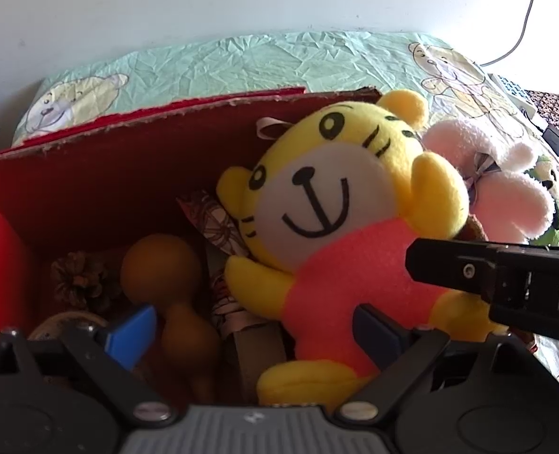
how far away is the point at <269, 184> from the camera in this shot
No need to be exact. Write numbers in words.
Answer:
eight inches
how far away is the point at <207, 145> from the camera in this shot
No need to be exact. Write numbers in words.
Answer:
nine inches
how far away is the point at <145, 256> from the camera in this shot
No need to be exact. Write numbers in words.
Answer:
nine inches
